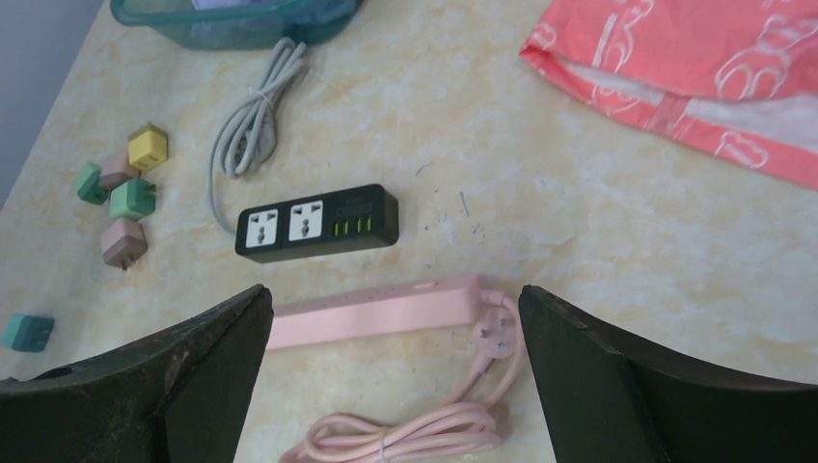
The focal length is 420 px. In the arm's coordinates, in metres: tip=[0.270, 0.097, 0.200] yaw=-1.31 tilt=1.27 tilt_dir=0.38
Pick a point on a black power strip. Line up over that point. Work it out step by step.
Black power strip: pixel (341, 221)
Going straight down, the gripper lands at: (490, 345)
Gap right in the picture: about -0.119 m
Gap up in the picture: about 0.108 m
Picture right, in the arm's axes = (cos(yaw), sin(yaw)) = (cos(-1.31), sin(-1.31)) = (0.258, -0.966)
Picture up, in the arm's axes = (-sin(yaw), cos(yaw)) = (0.966, 0.258)
Move = gap right * picture right + gap up * picture up = -0.119 * (0.258, -0.966) + 0.108 * (0.966, 0.258) = (0.074, 0.143) m
New position = tip + move = (0.270, 0.097) + (0.074, 0.143) = (0.344, 0.240) m
Length of the move = sqrt(0.074^2 + 0.143^2) = 0.161 m
Already lined up (within 0.02 m)? 0.161 >= 0.02, so no
